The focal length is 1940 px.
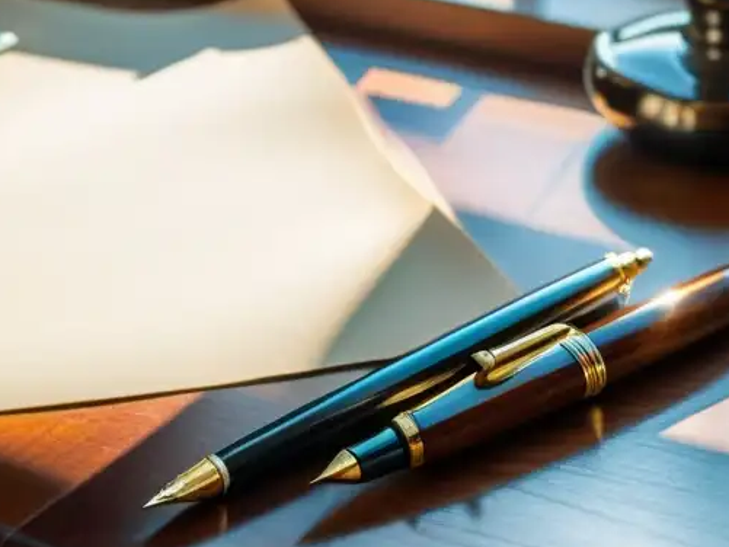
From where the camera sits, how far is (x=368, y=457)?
0.67 meters

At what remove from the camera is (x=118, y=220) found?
86cm

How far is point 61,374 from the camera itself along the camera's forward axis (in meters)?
0.74

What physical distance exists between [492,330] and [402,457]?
0.08m

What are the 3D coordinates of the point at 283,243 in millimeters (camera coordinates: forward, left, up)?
(842, 35, 13)

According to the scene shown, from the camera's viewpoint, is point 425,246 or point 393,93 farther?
point 393,93

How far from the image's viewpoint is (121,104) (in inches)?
39.1

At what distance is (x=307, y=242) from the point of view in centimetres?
84

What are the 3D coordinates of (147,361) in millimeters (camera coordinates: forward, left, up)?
(750, 84, -34)

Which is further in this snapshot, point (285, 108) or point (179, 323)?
point (285, 108)

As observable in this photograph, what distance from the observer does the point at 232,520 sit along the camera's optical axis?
0.65m

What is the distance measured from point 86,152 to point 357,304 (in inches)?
8.4

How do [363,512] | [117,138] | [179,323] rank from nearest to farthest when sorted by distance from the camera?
[363,512]
[179,323]
[117,138]

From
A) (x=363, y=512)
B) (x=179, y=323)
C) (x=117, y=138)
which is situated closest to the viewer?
(x=363, y=512)

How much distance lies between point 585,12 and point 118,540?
1.80ft

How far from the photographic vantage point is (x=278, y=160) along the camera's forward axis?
0.93 m

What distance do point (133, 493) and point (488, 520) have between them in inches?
4.8

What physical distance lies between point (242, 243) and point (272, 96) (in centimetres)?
18

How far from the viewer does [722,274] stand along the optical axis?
791mm

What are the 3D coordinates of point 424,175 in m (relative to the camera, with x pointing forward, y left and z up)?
(0.92, -0.03, 0.05)

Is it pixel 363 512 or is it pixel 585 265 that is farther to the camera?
pixel 585 265

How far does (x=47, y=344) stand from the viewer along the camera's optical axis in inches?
29.9

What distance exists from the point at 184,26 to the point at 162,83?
10cm
